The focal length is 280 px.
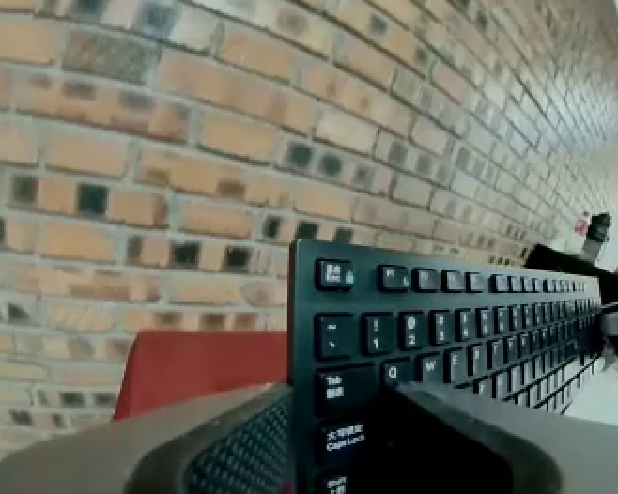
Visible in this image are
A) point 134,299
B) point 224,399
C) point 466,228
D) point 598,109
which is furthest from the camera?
point 598,109

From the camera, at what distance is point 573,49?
2.126 ft

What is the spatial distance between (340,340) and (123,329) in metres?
0.457

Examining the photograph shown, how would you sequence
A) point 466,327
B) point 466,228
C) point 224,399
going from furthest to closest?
point 466,228
point 466,327
point 224,399

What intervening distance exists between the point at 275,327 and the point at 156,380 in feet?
0.791

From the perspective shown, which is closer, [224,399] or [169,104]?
[224,399]

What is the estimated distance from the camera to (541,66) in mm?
605

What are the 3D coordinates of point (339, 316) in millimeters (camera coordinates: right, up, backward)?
(10, -25, -98)

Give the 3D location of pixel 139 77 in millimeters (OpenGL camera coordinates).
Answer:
(-218, 211, -309)

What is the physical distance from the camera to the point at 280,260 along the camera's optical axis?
0.496 m

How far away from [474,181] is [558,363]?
60.8 cm

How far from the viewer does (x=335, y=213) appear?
505 millimetres

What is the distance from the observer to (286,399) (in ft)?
0.288

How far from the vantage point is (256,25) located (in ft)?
1.104

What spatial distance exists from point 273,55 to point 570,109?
114.0 centimetres

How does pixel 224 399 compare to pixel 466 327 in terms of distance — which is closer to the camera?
pixel 224 399

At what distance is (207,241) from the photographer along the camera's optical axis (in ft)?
1.408

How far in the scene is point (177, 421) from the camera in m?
0.068

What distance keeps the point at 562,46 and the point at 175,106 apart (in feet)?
3.823

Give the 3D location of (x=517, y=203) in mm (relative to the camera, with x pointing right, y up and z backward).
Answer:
(679, 146, -782)

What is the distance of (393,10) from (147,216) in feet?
1.697

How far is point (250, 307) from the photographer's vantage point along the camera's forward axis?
0.502m

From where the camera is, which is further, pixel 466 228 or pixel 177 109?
pixel 466 228
